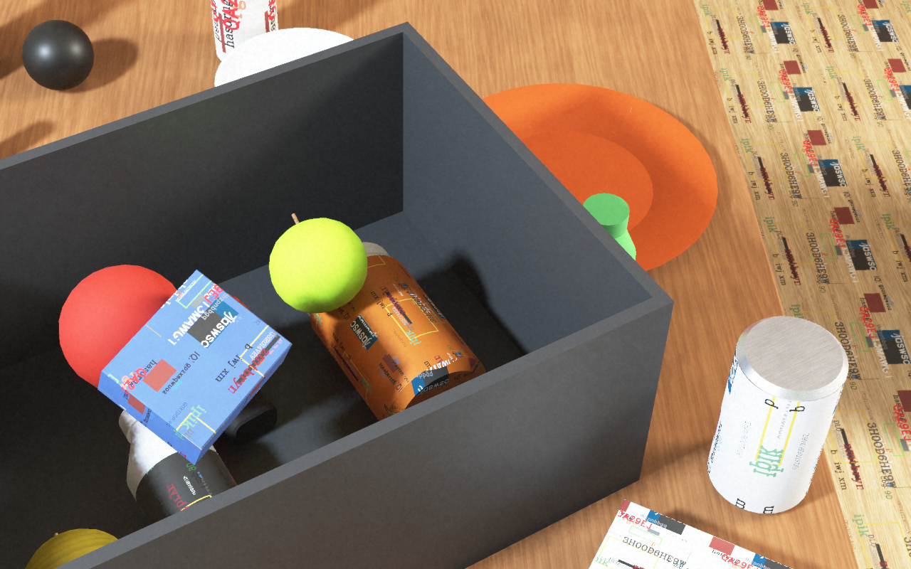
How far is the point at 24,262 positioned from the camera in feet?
3.100

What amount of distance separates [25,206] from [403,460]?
309mm

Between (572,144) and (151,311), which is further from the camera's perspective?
(572,144)

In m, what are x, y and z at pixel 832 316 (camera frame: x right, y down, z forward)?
(0.575, 0.048, 2.241)

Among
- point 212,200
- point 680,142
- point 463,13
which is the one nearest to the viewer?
point 212,200

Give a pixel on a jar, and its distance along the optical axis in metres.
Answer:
[394,340], 0.927 metres

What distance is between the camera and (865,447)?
6.786ft

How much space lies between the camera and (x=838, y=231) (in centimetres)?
236.9

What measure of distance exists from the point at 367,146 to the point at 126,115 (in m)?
0.250

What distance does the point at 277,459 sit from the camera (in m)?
0.950

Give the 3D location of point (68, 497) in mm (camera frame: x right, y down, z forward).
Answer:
(-244, 134, 925)

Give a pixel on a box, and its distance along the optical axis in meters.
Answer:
(193,366), 0.809 meters

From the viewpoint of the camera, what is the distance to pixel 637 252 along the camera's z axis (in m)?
1.076

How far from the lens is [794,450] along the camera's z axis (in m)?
0.881

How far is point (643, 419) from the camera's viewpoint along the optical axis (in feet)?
2.948

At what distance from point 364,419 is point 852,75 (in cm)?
190.6

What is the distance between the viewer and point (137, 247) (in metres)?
0.990

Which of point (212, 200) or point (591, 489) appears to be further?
point (212, 200)

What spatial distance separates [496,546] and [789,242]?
5.082ft
